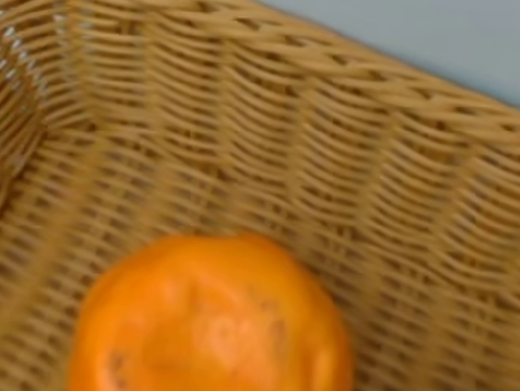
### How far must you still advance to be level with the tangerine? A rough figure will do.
8 cm

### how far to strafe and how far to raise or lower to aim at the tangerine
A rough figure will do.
Left 1 cm, down 6 cm

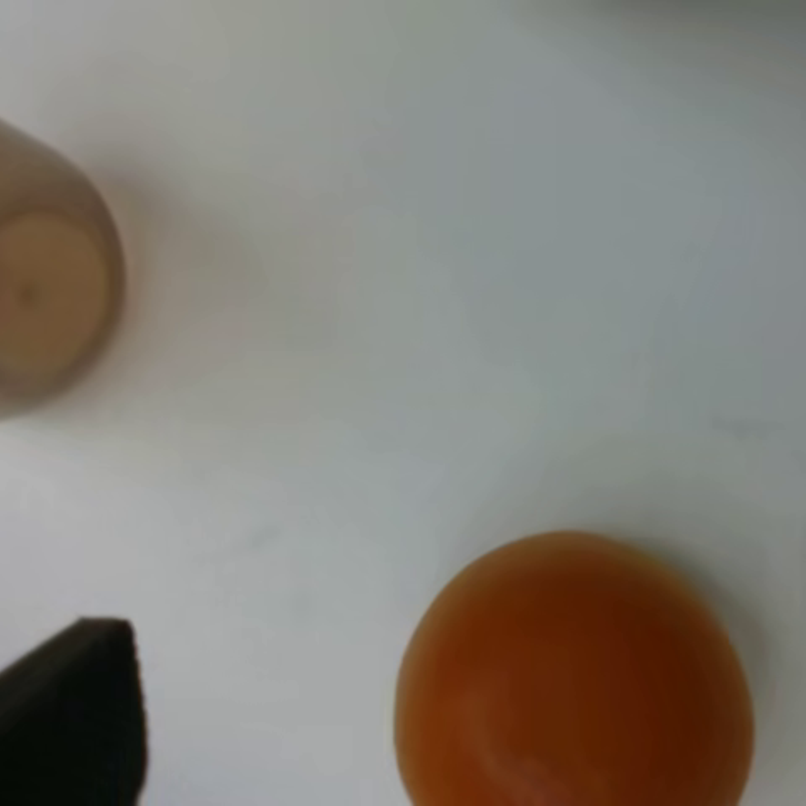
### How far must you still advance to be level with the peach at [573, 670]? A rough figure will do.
4 cm

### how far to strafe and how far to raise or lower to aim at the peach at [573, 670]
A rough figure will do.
Right 1 cm, down 3 cm

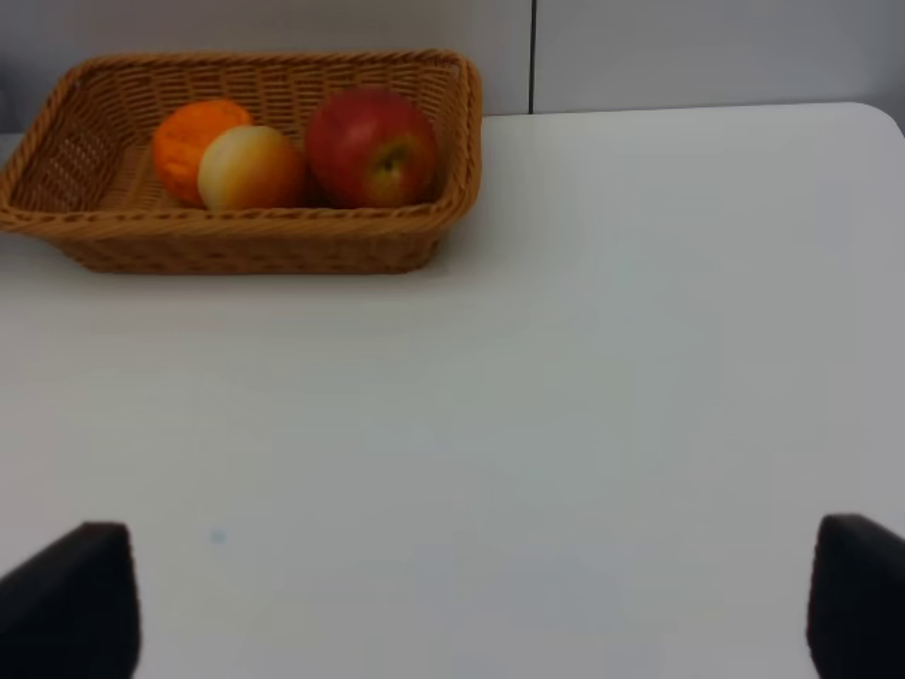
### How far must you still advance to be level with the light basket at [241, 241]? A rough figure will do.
40 cm

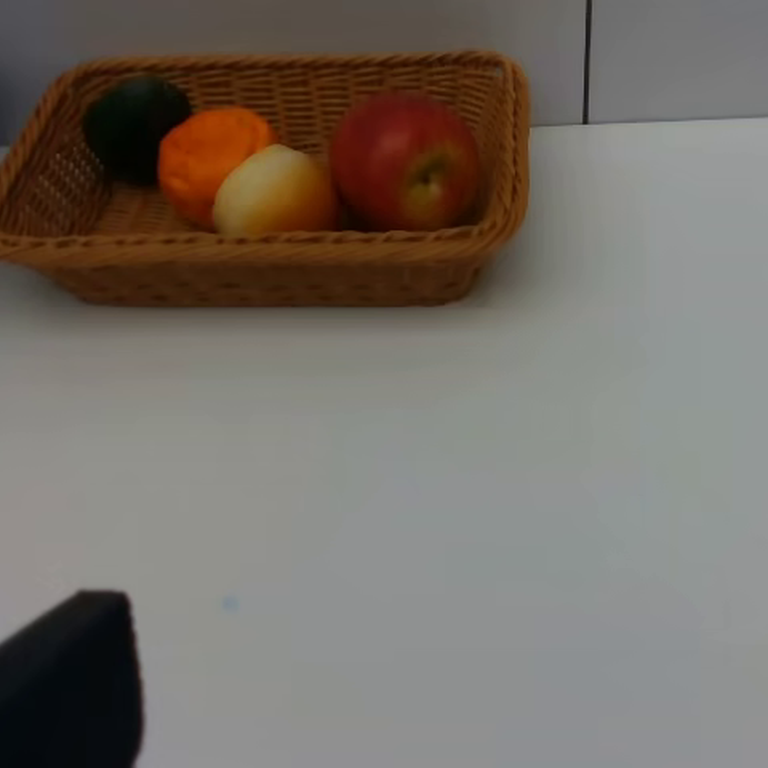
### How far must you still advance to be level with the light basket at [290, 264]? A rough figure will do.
39 cm

